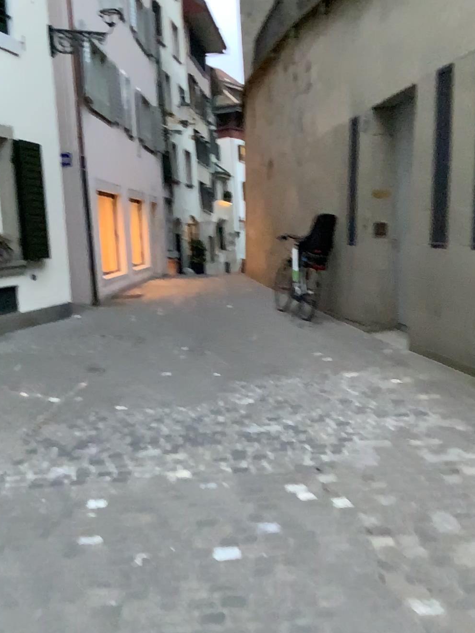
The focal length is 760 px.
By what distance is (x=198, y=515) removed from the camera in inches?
137

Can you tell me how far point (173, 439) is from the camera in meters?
4.84

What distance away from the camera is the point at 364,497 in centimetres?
354

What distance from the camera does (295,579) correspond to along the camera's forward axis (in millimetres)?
2756

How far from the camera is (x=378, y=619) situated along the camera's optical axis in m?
2.42

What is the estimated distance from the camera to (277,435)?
4.71m

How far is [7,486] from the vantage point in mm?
4142

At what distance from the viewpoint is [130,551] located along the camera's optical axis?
3147 millimetres

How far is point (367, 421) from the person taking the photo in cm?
485

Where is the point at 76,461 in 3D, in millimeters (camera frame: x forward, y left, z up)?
(4515, 961, -863)
